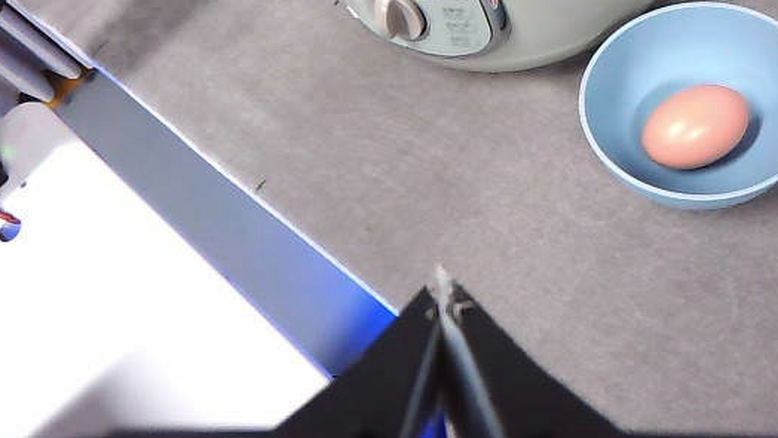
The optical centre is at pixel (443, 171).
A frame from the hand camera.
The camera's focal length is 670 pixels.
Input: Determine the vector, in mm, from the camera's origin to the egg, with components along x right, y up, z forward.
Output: (136, 25, 360)
